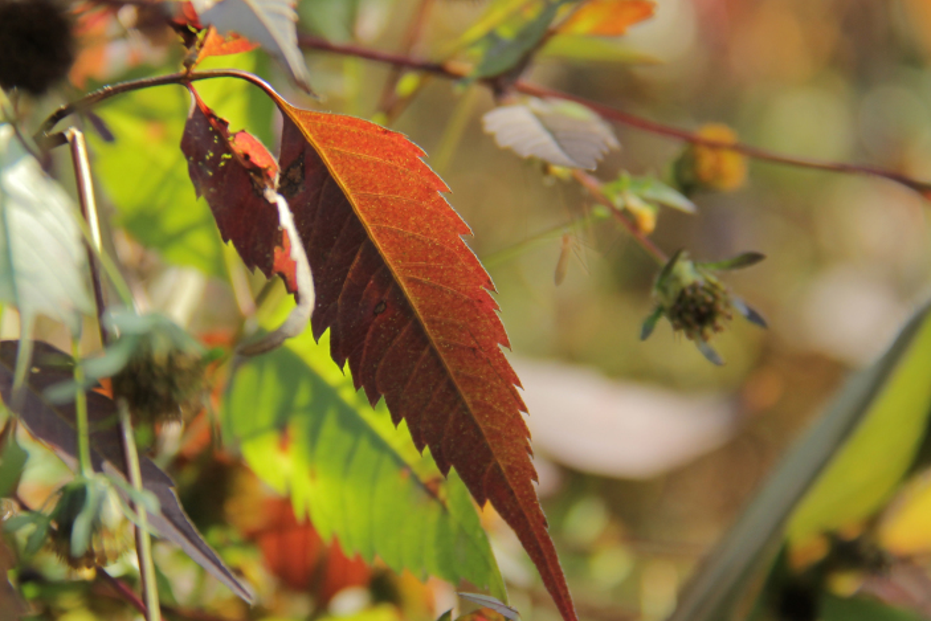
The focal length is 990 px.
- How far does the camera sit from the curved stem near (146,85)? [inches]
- 4.1 inches.
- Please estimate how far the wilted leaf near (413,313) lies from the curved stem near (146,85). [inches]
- 1.5 inches.
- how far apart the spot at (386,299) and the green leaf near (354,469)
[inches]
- 1.6 inches.
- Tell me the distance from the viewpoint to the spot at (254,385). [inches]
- 5.7 inches.
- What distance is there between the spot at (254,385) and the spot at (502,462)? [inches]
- 2.1 inches.
